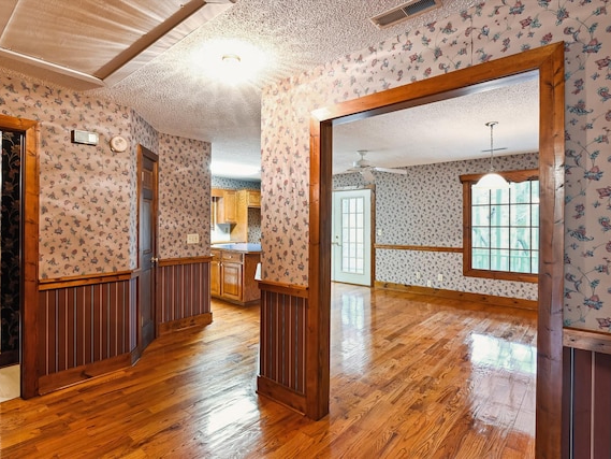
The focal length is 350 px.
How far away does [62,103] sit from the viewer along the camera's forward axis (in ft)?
9.16

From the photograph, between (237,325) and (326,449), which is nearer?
(326,449)

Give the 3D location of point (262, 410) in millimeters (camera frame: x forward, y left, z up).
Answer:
(2486, 309, -1288)

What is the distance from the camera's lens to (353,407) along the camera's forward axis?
8.30 feet

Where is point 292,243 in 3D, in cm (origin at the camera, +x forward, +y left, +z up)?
(255, 10, -10)

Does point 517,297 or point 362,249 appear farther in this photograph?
point 362,249

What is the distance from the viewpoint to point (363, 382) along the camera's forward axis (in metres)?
2.94

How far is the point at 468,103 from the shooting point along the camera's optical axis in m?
3.31

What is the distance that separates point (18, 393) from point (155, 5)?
2.98 meters

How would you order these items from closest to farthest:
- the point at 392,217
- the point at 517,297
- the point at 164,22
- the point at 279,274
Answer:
1. the point at 164,22
2. the point at 279,274
3. the point at 517,297
4. the point at 392,217

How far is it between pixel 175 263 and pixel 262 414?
2428mm

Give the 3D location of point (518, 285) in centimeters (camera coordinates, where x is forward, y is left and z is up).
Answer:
(558, -331, -87)

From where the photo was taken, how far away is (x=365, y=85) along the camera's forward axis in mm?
2205

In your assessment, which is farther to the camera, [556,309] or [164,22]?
[164,22]

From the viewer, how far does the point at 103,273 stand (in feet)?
9.91

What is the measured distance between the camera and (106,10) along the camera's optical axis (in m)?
1.74

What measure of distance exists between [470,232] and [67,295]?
227 inches

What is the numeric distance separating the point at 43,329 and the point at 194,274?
6.35ft

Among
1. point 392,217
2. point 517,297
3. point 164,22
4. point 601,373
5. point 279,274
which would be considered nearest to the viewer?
point 601,373

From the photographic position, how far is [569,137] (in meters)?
1.49

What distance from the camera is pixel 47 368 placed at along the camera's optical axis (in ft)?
8.89

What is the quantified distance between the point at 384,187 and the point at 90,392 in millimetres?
5809

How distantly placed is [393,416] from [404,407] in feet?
0.51
